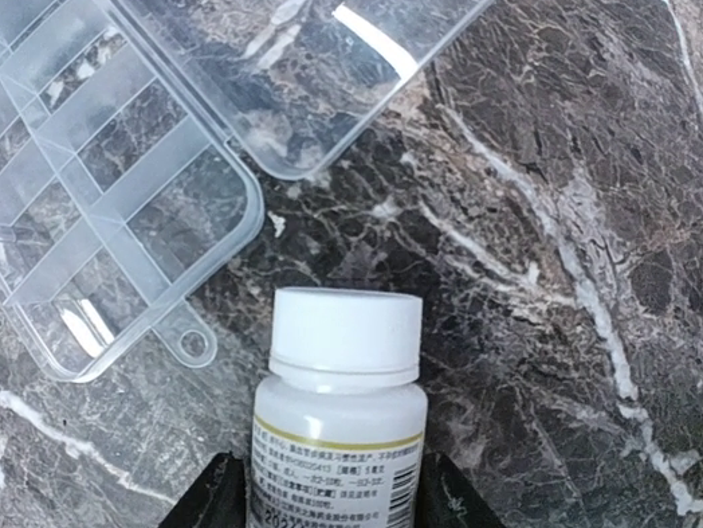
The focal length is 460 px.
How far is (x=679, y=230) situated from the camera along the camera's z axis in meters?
0.109

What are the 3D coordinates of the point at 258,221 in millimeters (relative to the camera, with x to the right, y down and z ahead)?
(-22, -10, 106)

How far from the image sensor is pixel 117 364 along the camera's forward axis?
104mm

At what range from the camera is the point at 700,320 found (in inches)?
4.30

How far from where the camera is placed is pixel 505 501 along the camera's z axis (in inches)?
4.20

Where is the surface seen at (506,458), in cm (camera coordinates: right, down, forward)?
(4.0, 5.0, 10.7)

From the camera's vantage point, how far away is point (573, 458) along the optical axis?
0.107 m

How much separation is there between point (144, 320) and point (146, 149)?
1.67 inches

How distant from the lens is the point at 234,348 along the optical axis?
4.13 inches

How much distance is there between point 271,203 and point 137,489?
0.275ft

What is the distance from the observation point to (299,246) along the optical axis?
0.106 metres

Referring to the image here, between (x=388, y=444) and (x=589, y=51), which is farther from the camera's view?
(x=589, y=51)

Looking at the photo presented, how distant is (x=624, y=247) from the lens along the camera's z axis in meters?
0.108

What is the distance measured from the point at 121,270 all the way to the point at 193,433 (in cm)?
4.4

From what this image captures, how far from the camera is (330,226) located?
4.18 inches

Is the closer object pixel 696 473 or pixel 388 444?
pixel 388 444

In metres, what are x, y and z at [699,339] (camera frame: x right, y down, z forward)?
(0.104, 0.023, 0.109)

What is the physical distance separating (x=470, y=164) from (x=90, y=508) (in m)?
0.138

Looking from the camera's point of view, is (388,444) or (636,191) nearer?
(388,444)

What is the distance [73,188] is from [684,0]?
0.658 feet

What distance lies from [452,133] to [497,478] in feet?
0.289
